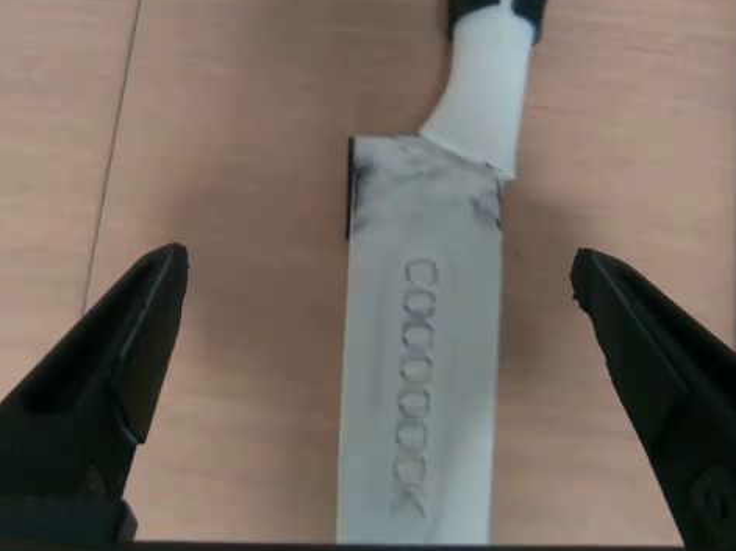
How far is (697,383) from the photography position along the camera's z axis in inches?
3.35

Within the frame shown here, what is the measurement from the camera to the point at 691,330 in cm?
9.5

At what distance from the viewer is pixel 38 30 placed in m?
0.183

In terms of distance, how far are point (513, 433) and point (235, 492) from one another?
3.73 inches

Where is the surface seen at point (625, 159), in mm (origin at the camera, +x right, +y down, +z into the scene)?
(89, -40, 181)

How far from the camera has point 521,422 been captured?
172 mm

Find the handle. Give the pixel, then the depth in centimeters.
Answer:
(488,72), 15.2 centimeters

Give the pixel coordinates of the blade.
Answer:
[418,383]

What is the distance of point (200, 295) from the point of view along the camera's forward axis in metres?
0.174

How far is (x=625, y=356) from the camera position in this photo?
0.107 metres

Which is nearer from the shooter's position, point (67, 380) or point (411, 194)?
point (67, 380)

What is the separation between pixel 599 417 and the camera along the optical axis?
0.564ft

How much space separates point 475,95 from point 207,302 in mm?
110

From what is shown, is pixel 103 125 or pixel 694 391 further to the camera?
pixel 103 125

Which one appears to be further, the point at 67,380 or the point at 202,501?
the point at 202,501

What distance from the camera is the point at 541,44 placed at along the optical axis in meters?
0.180

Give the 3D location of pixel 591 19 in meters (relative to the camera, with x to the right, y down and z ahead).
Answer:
(0.078, -0.090, 0.180)

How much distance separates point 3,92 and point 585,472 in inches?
9.67
